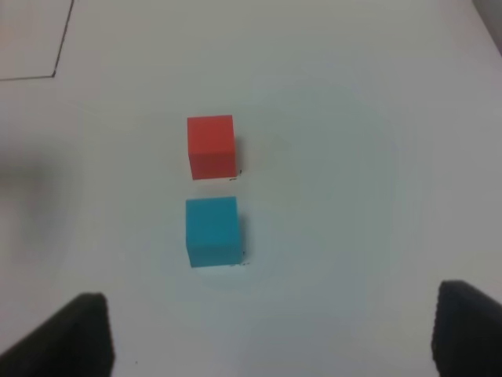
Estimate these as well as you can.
From where the picture was taken, the blue block near (213, 232) is about 0.357 meters away.
From where the picture was taken, the red block near (212, 144) is about 0.403 meters away.
Relative to the jaws, the side-to-side position of the blue block near (213, 232) is 0.031 meters left.
The side-to-side move that centers the gripper on the red block near (212, 144) is 0.035 meters left.
